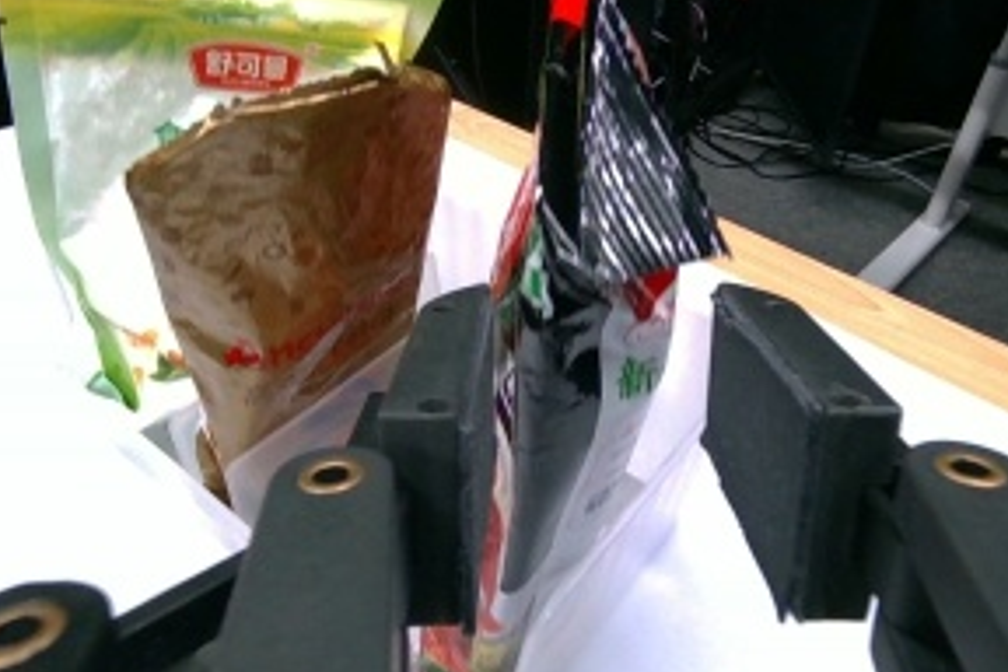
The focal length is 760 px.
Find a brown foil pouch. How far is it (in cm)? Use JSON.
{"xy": [285, 197], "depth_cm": 18.7}
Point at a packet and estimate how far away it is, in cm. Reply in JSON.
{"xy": [607, 225], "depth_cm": 9.7}
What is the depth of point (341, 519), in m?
0.06
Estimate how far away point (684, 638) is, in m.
0.26
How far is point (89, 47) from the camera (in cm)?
24.5
